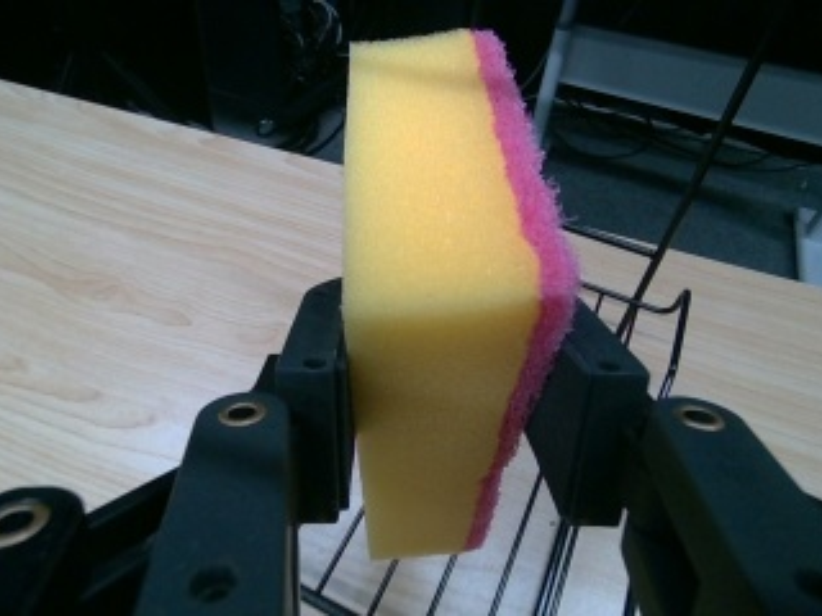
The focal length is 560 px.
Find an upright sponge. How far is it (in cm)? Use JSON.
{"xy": [440, 296], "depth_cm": 7.3}
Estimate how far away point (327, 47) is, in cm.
165.3
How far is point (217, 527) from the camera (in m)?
0.053
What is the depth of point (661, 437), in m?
0.067
